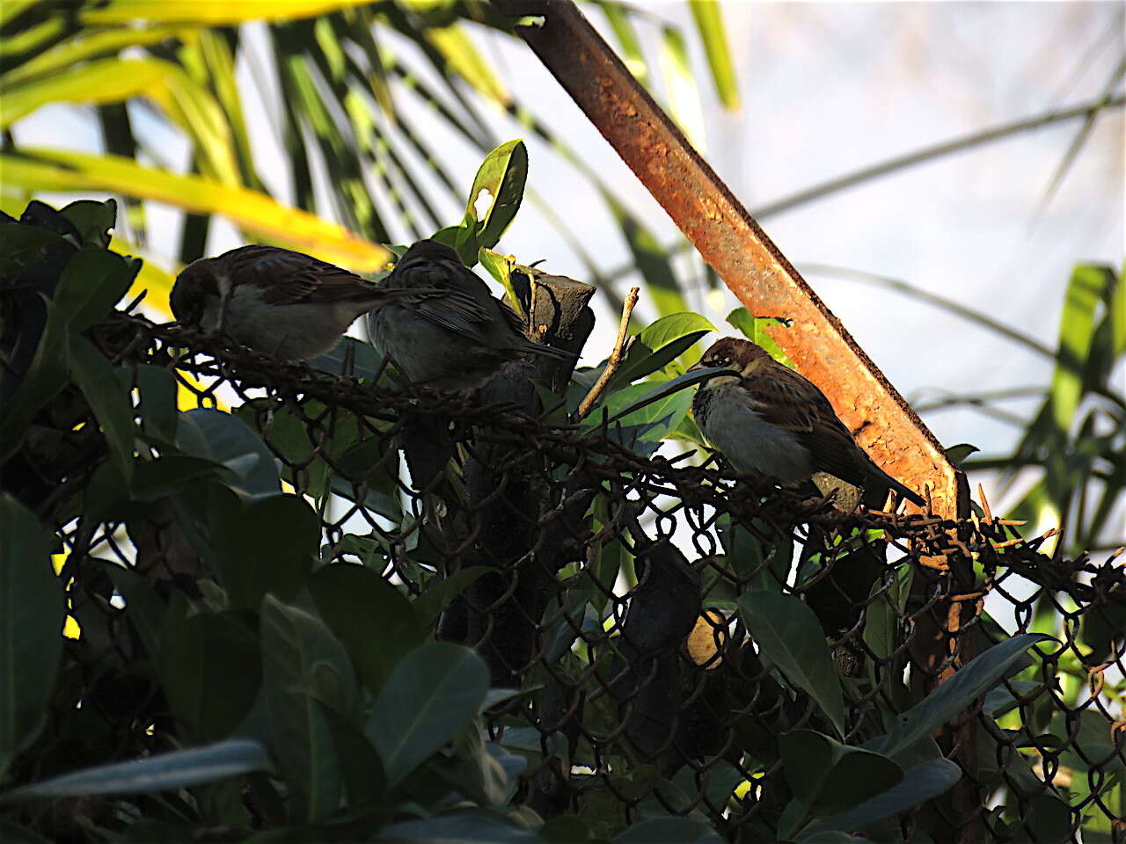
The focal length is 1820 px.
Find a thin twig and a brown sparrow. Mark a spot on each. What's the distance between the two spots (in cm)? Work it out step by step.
Thin twig: at (612, 357), depth ≈ 90.3 cm
Brown sparrow: at (277, 300), depth ≈ 105.9 cm
Offset across the image ≈ 19.5 cm
Depth offset = 105.9 - 90.3 = 15.6 cm
Distance = √(offset across the image² + depth offset²) = √(19.5² + 15.6²) = 25.0 cm
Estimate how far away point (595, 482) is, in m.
0.80
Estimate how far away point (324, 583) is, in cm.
64.1
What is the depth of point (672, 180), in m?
0.99
